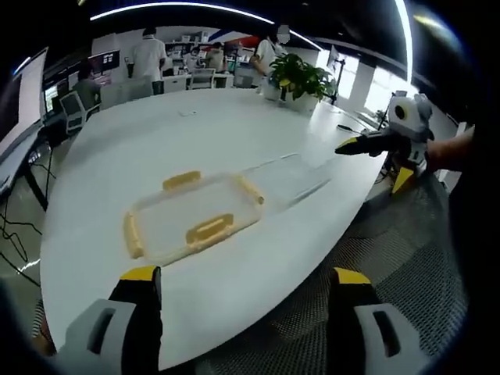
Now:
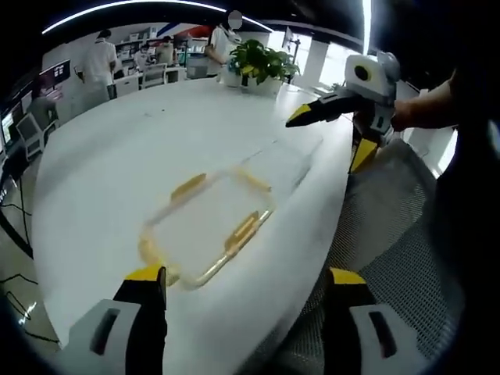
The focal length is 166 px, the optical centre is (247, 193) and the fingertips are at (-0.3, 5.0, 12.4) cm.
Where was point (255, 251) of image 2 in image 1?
[220, 254]
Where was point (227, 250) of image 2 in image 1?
[189, 243]
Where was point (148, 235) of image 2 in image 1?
[135, 213]
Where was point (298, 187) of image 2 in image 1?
[295, 204]
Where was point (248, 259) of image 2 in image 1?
[209, 258]
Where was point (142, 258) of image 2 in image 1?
[123, 229]
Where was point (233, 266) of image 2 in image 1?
[195, 260]
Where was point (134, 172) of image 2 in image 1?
[148, 161]
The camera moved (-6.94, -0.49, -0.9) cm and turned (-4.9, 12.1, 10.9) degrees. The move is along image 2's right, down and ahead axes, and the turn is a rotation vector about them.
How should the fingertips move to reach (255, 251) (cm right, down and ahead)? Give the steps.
In image 1: (220, 254)
Lens distortion: small
Without the rotation = (220, 254) rotated by (4.9, -12.1, -10.9) degrees = (195, 248)
Parallax in x = 195 − 255 = -60 px
Pixels from centre = 195 − 247 = -52 px
Depth = (focal length × move right − pixels from centre × move ahead) ÷ parallax = (166 × (-6.94) − (-52) × (-0.9)) ÷ (-60) = (-1152.04 − 46.8) ÷ (-60) = -1198.84 ÷ (-60) = 20.0 cm
Right of the camera ≈ 1.0 cm
Down from the camera ≈ 7.3 cm
From the fingertips = (right, down, depth) − fingertips = (1.0, 7.3, 20.0) − (-0.3, 5.0, 12.4) = (1.3, 2.3, 7.6) cm
Between the fingers? no
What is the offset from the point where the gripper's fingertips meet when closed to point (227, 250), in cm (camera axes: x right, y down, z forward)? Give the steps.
In image 1: (189, 243)
Lens distortion: small
Without the rotation = (189, 243) rotated by (4.9, -12.1, -10.9) degrees = (159, 246)
Parallax in x = 159 − 227 = -68 px
Pixels from centre = 159 − 247 = -88 px
Depth = (focal length × move right − pixels from centre × move ahead) ÷ parallax = (166 × (-6.94) − (-88) × (-0.9)) ÷ (-68) = (-1152.04 − 79.2) ÷ (-68) = -1231.24 ÷ (-68) = 18.1 cm
Right of the camera ≈ -2.3 cm
Down from the camera ≈ 6.5 cm
From the fingertips = (right, down, depth) − fingertips = (-2.3, 6.5, 18.1) − (-0.3, 5.0, 12.4) = (-2.0, 1.5, 5.7) cm
Between the fingers? no
